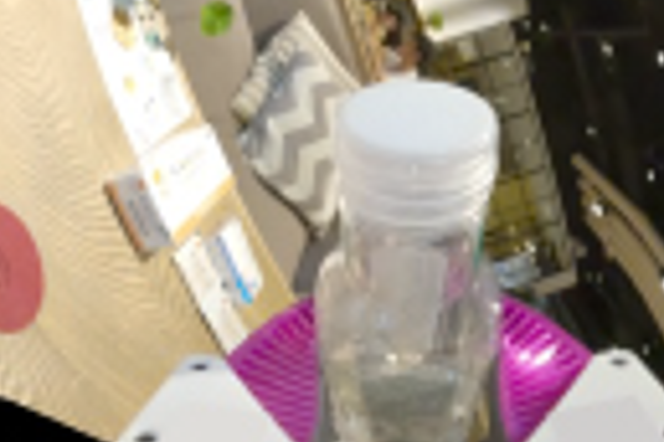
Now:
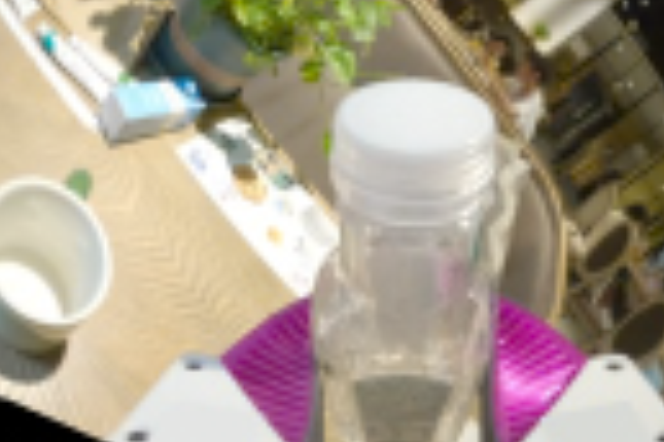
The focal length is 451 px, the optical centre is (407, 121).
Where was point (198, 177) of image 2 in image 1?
[80, 2]
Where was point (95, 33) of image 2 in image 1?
out of view
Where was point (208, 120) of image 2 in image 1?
out of view
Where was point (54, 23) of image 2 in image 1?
out of view
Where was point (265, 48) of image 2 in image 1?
out of view
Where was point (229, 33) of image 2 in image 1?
out of view
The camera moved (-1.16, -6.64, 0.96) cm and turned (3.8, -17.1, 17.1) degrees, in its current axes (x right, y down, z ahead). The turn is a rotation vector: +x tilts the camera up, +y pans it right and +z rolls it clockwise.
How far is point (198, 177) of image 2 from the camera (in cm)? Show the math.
In image 1: (80, 2)
Lens distortion: too large to triangulate
Estimated depth ≈ 43.1 cm
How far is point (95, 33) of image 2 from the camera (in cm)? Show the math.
In image 1: out of view, so can't triangulate
Estimated depth ≈ 39.2 cm
